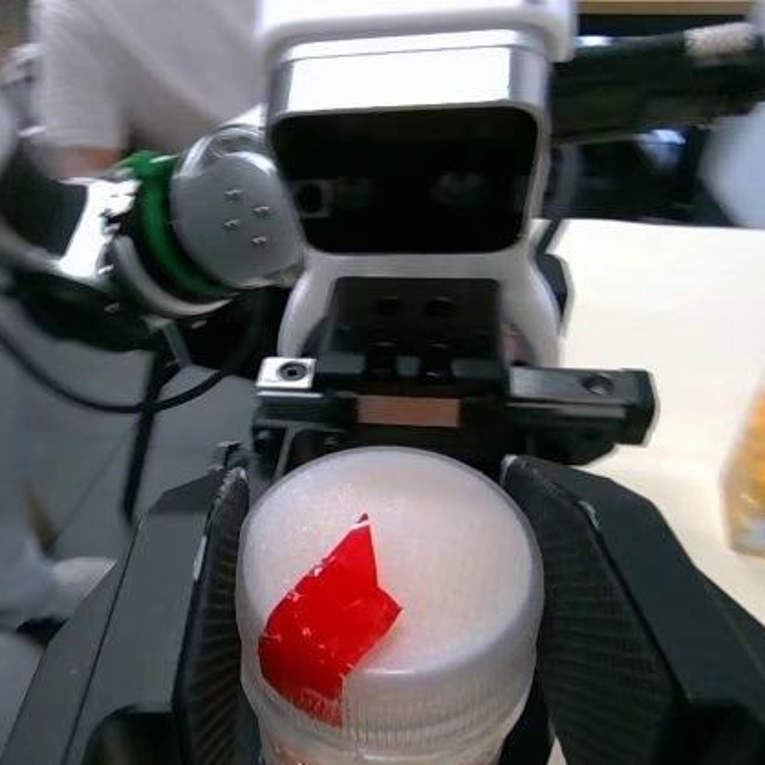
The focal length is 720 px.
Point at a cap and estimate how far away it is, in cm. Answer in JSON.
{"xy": [432, 694], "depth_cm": 7.4}
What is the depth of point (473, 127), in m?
0.095
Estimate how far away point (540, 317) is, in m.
0.157
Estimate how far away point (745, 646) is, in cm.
6.1
